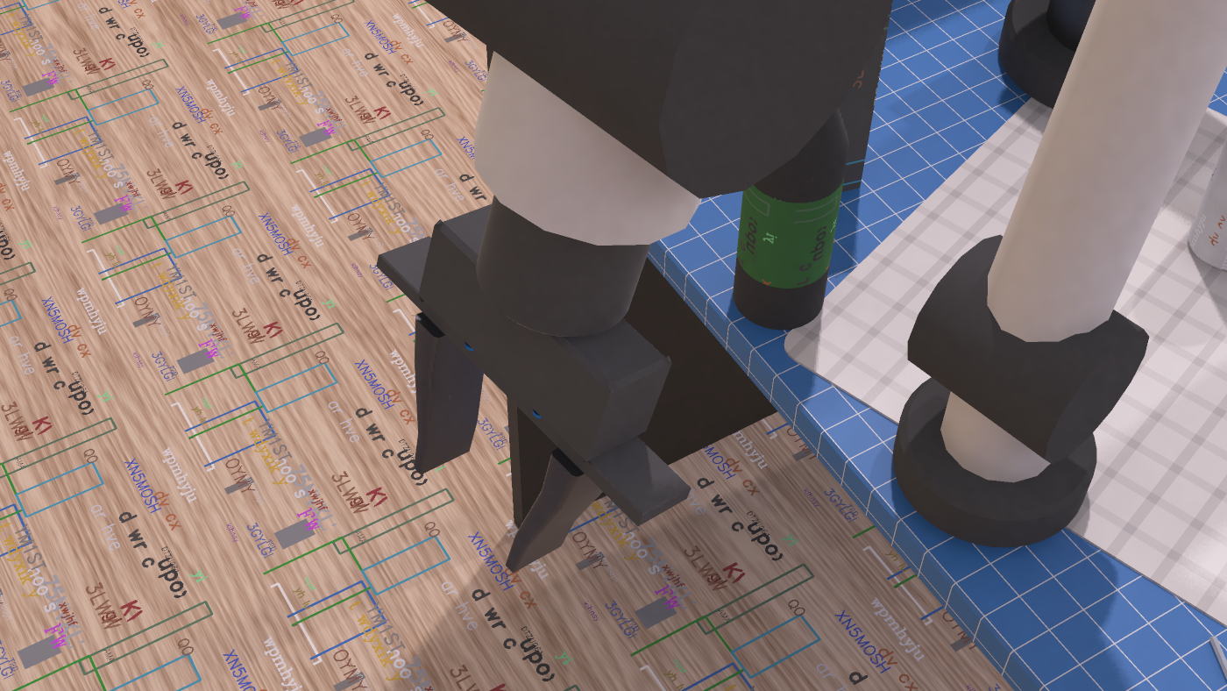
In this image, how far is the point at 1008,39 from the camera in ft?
4.007

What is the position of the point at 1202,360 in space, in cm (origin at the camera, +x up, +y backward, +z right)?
(-1.0, -105.8, 37.7)

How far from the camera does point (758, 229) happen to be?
101.2 centimetres

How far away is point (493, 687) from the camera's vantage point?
1.584 metres

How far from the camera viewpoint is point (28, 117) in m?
2.100

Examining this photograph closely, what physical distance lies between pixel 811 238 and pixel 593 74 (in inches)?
24.59

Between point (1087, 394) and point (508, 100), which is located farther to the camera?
point (1087, 394)

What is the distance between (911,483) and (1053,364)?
0.457 ft

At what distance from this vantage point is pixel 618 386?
0.484 meters

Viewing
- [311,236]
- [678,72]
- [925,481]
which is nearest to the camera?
[678,72]

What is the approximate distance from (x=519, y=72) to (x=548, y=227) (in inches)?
1.72

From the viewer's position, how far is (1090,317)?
855mm

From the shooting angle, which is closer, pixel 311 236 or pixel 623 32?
pixel 623 32

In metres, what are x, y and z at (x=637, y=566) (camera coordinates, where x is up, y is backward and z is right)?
(-0.224, -1.674, 0.024)

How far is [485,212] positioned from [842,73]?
0.138 metres

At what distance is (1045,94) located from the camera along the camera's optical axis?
1205mm

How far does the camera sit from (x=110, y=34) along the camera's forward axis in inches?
86.98

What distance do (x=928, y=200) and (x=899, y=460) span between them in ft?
0.808

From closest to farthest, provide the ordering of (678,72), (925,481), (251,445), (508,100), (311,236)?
(678,72)
(508,100)
(925,481)
(251,445)
(311,236)

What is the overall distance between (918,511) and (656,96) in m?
0.632

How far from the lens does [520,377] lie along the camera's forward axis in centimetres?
51.1

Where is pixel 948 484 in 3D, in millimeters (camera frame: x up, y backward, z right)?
(-80, -949, 193)

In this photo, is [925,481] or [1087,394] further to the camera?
[925,481]
